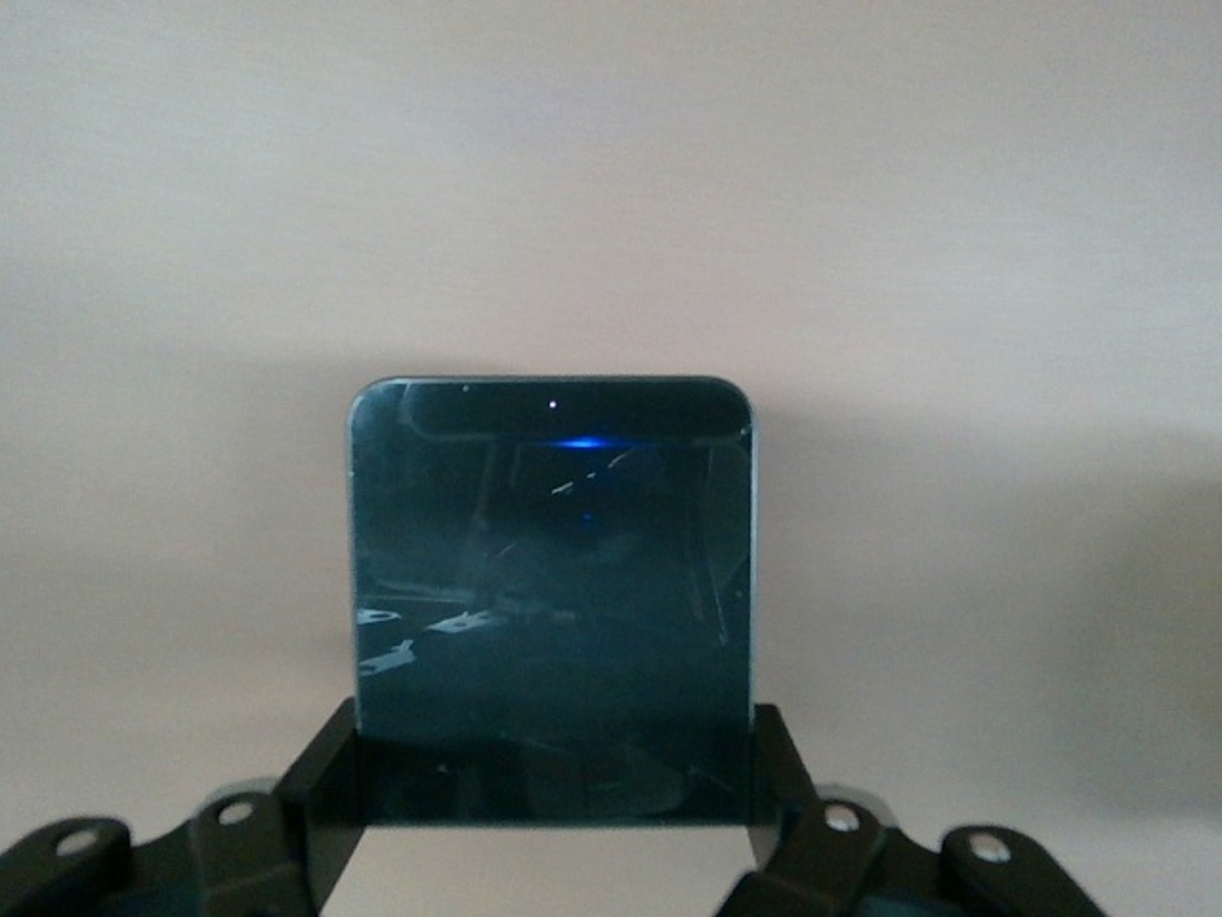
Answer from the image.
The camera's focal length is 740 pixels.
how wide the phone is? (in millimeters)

Approx. 77 millimeters.

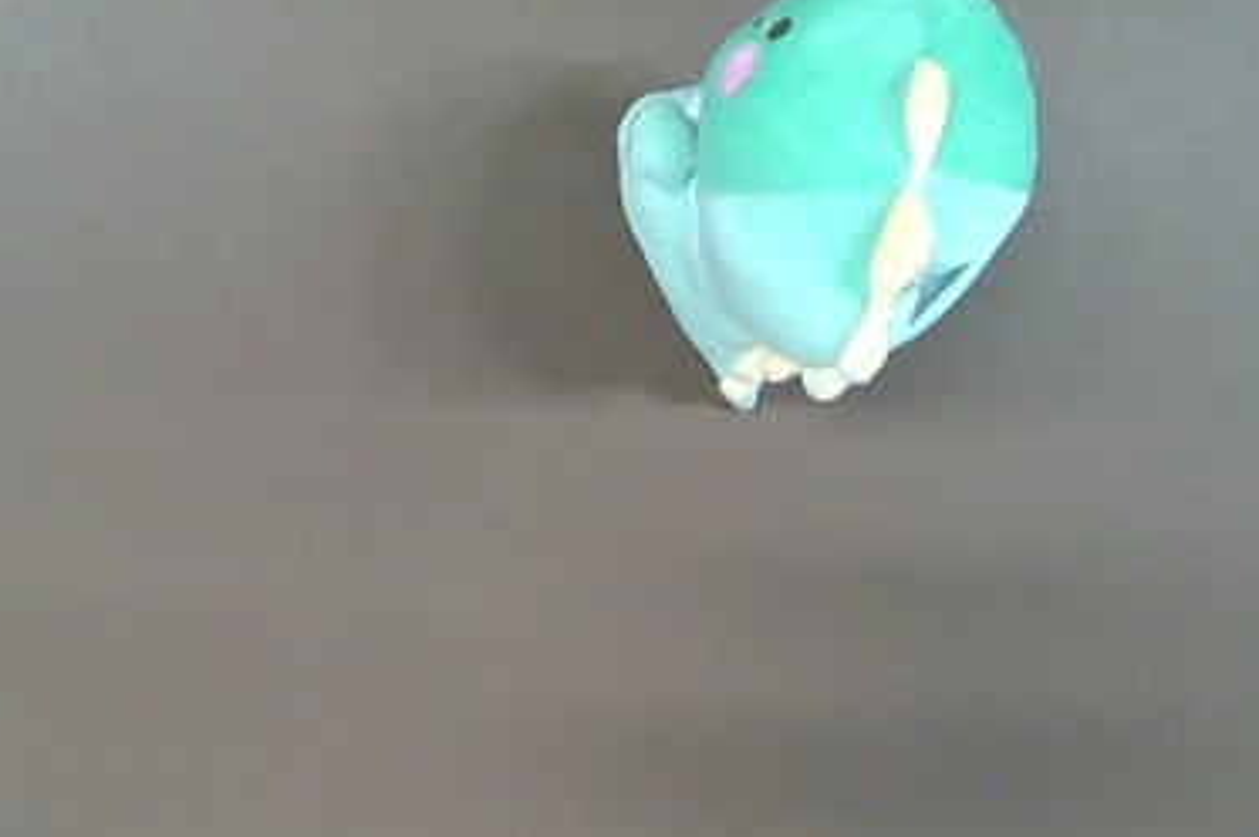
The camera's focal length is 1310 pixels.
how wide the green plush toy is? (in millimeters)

Approx. 108 millimeters.

